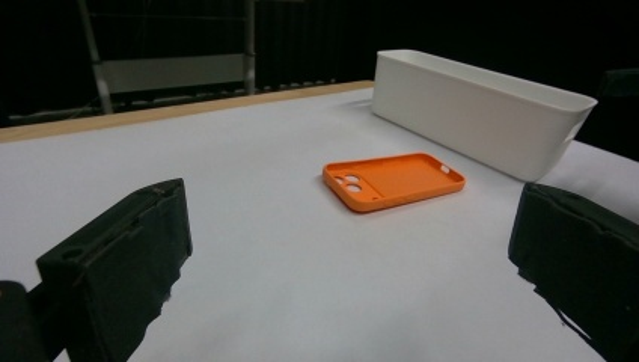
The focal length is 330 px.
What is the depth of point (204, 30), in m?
1.894
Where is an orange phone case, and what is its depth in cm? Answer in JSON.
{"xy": [376, 184], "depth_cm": 34.8}
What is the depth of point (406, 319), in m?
0.214
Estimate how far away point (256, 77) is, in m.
2.440
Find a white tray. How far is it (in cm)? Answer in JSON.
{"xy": [508, 119], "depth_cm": 37.5}
